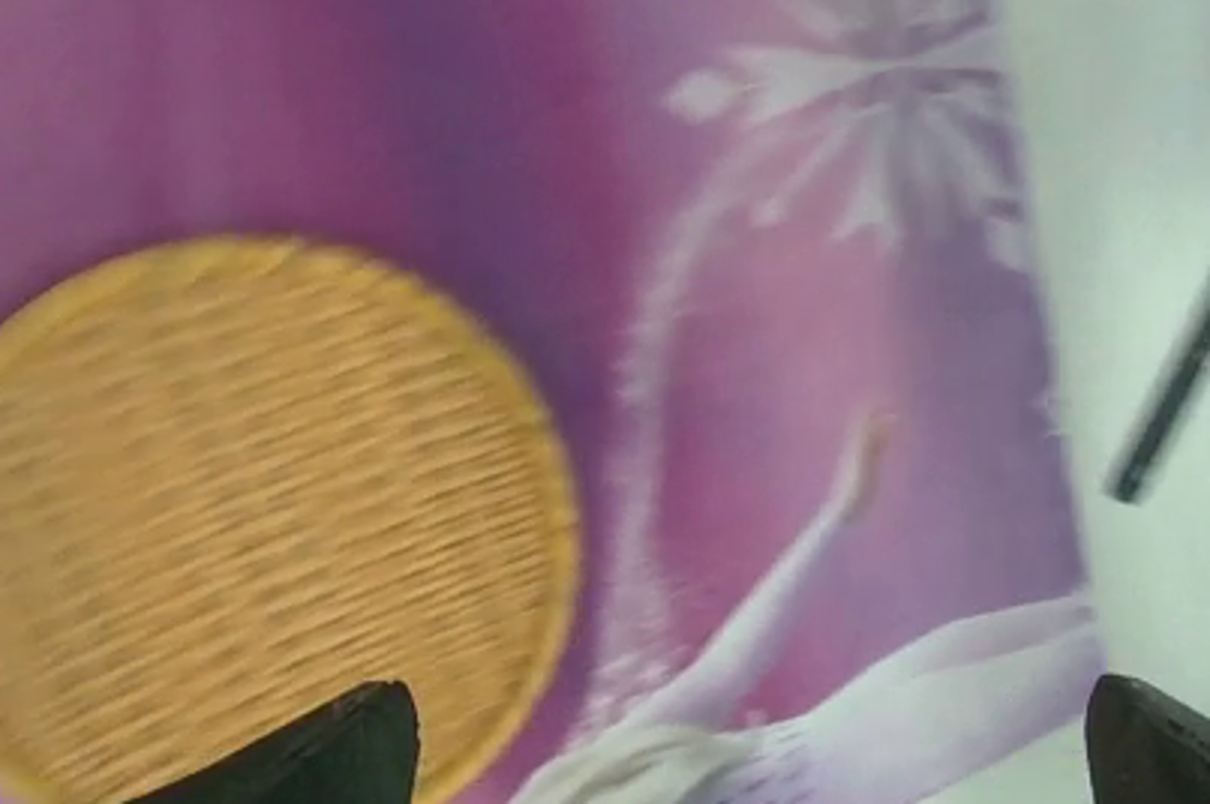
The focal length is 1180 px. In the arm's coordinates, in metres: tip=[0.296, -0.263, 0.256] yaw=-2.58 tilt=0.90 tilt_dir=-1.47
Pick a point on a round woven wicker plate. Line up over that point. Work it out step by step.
Round woven wicker plate: pixel (238, 481)
Where the gripper would land: (379, 559)
Error right in the image: about -0.039 m
Error up in the image: about 0.024 m
Image right, in the arm's axes = (cos(yaw), sin(yaw)) = (cos(-2.58), sin(-2.58)) = (-0.846, -0.533)
Image up, in the arm's axes = (-sin(yaw), cos(yaw)) = (0.533, -0.846)
Move = error right * image right + error up * image up = -0.039 * (-0.846, -0.533) + 0.024 * (0.533, -0.846) = (0.046, 0.000) m
New position = tip + move = (0.296, -0.263) + (0.046, 0.000) = (0.342, -0.263) m
Length of the move = sqrt(0.046^2 + 0.000^2) = 0.046 m
Lined up to begin with (within 0.02 m)? 0.046 >= 0.02, so no
